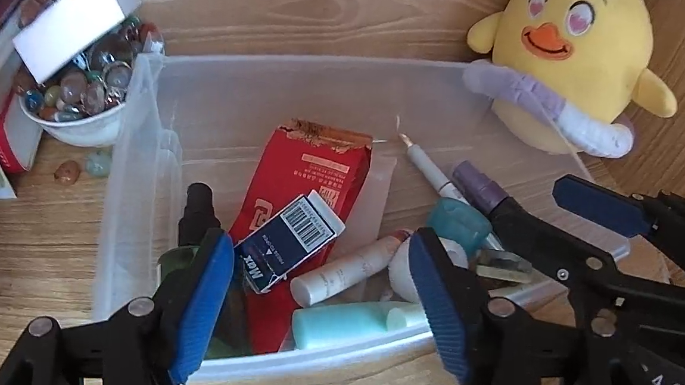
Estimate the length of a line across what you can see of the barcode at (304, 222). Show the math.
Physical size ~ 2.5 cm
Edges: (291, 204), (322, 245)
Size in the image = sqrt((322 - 291)**2 + (245 - 204)**2) = 51 px
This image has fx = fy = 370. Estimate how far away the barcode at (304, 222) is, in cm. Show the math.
Distance from the camera = focal length * physical size / size in the image = 370 * 2.5 / 51 = 18.1 cm
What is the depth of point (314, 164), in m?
0.194
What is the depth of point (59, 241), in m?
0.178
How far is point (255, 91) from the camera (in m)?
0.218
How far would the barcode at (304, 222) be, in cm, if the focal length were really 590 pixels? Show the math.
Distance from the camera = focal length * physical size / size in the image = 590 * 2.5 / 51 = 28.9 cm
